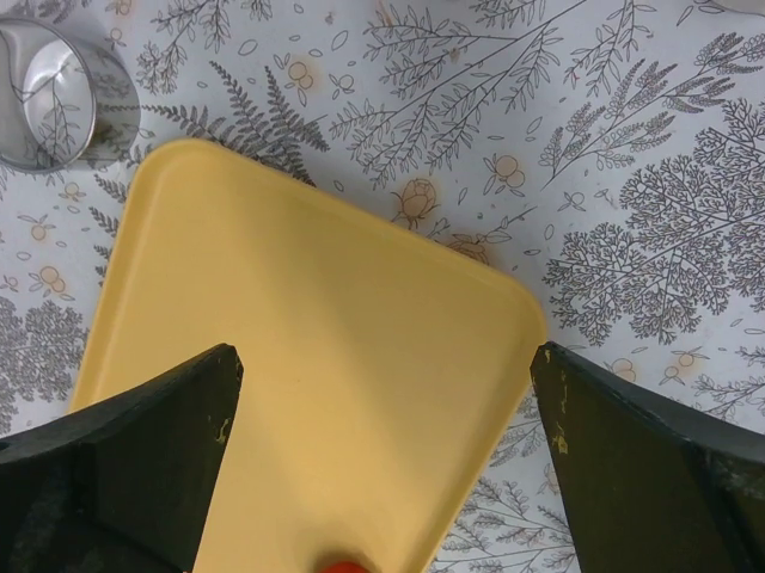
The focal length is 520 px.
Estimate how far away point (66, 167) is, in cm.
26.7
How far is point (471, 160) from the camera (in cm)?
24.6
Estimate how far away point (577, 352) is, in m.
0.260
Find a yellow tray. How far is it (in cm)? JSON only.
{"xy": [385, 333], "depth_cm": 26.8}
